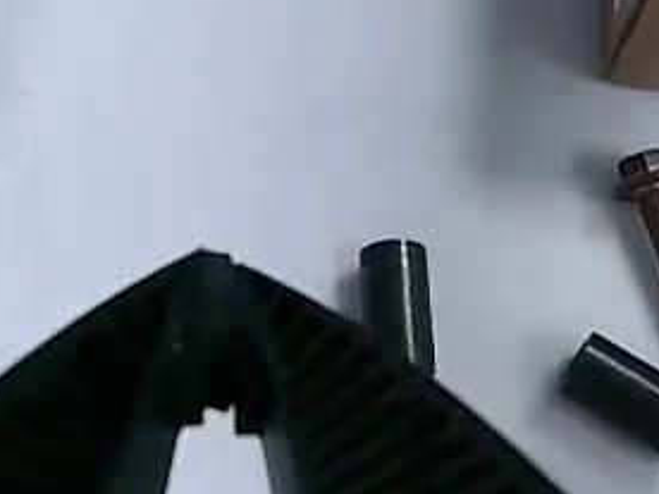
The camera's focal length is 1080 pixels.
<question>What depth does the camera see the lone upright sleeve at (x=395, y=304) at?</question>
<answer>About 28.4 centimeters.</answer>
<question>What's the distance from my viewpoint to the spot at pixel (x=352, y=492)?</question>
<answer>Maybe 9.8 centimeters.</answer>
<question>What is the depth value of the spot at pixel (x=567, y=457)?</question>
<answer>The depth is 28.3 centimeters.</answer>
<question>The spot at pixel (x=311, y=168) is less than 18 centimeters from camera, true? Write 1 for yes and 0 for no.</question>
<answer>0</answer>
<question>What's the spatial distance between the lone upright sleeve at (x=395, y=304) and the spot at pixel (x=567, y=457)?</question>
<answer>It's about 5.7 centimeters.</answer>
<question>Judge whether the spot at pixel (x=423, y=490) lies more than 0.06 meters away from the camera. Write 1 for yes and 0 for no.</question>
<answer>1</answer>
